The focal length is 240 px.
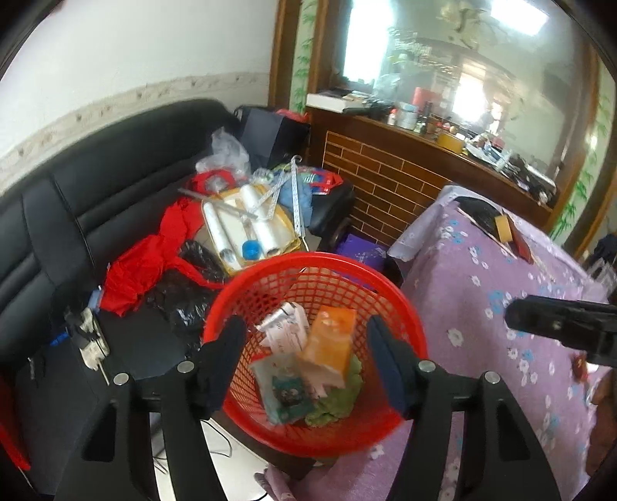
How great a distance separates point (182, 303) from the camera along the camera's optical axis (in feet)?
1.851

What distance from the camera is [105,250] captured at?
1.957ft

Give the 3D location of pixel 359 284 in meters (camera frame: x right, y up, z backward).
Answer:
(0.060, -0.031, -0.267)

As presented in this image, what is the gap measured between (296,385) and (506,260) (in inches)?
19.57

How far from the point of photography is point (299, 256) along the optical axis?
0.262 m

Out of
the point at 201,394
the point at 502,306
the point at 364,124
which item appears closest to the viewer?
the point at 201,394

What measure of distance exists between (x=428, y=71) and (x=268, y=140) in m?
0.806

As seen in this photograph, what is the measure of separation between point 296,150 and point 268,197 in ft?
1.440

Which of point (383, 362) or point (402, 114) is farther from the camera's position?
point (402, 114)

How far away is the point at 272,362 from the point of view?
23.1 cm

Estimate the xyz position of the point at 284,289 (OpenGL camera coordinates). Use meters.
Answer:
(-0.026, -0.037, -0.276)

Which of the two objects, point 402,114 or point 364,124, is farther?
point 364,124

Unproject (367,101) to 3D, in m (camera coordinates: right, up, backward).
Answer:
(0.271, 0.701, -0.869)

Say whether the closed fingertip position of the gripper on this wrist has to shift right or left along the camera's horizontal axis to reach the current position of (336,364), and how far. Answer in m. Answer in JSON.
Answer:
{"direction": "right", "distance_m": 0.029}

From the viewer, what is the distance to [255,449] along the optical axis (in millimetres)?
342

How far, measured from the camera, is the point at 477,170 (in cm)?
67.4

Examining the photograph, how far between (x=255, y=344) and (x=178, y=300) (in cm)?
43.1

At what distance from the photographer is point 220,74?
0.944 meters

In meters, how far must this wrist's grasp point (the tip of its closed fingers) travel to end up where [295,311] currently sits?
0.153

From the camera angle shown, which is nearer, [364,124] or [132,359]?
[132,359]

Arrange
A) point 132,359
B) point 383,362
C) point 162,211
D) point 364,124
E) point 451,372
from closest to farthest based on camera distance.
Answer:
point 383,362 < point 451,372 < point 132,359 < point 162,211 < point 364,124

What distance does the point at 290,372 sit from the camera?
231 mm

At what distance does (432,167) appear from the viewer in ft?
2.557

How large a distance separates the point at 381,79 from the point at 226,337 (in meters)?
1.226

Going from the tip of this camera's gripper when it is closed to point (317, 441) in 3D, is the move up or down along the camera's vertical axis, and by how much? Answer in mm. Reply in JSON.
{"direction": "down", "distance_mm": 111}

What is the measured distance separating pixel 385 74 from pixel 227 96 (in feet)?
2.809

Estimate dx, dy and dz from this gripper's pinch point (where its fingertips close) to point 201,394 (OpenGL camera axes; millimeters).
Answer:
(-35, -11, 67)
